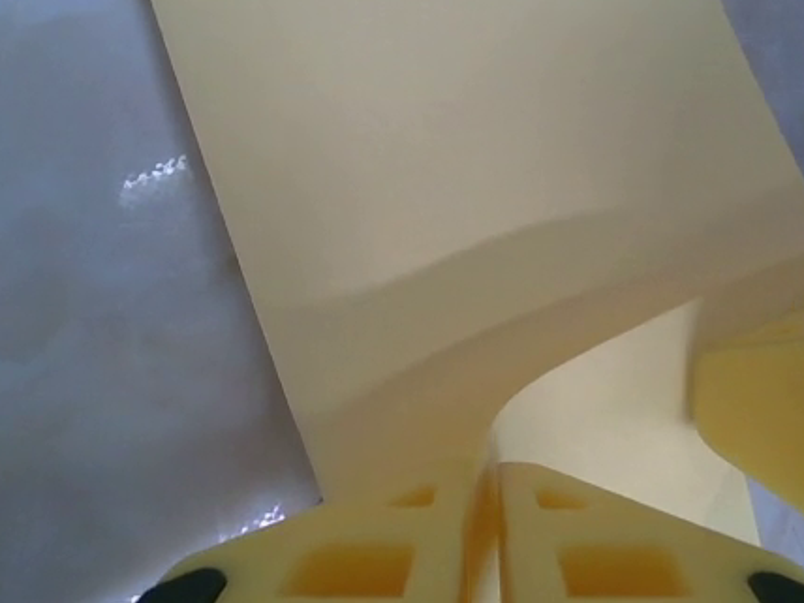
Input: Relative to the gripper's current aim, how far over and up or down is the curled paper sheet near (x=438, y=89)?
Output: Left 0.9 centimeters, up 3.8 centimeters.
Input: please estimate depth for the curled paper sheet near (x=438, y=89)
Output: 12.6 centimeters.
